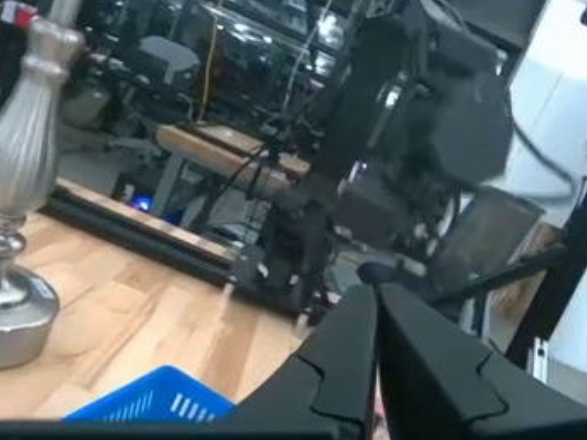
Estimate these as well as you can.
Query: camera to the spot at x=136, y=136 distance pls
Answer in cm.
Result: ~410.6 cm
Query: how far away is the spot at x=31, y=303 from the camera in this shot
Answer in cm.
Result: ~46.4 cm
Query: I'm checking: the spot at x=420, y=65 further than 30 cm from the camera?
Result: yes
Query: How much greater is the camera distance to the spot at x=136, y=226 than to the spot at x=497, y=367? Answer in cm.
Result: ~75.4 cm
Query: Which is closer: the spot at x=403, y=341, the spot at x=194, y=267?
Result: the spot at x=403, y=341
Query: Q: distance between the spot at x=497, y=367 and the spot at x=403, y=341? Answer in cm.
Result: ~1.5 cm
